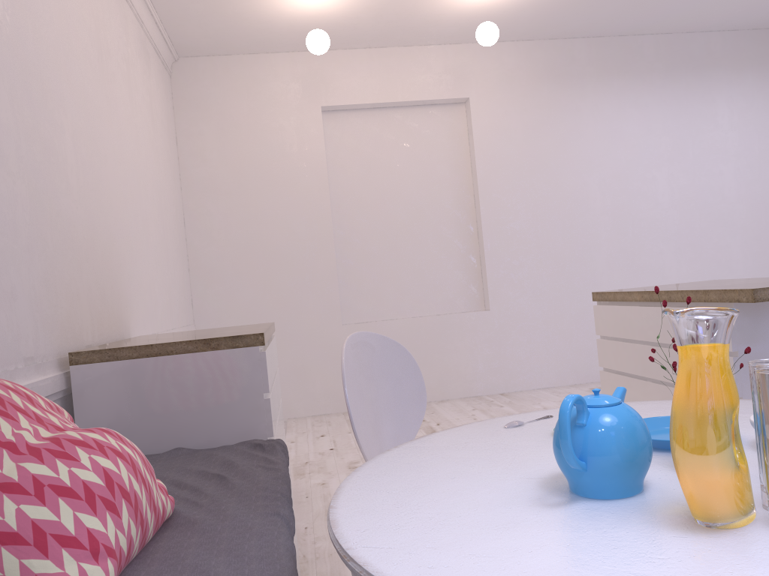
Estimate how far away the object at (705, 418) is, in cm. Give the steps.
Endpoints: (698, 307), (717, 527)
Real size: about 27.1 cm
Size in pixels = sqrt((717 - 698)^2 + (527 - 307)^2) = 221 px
Focal length: about 670 px
Distance from the camera = focal length * real size / size in pixels = 670 * 27.1 / 221 = 82.2 cm
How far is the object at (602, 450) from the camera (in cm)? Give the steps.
Endpoints: (598, 388), (598, 499)
Real size: about 16.1 cm
Size in pixels = 499 - 388 = 111 px
Distance from the camera = focal length * real size / size in pixels = 670 * 16.1 / 111 = 97.2 cm
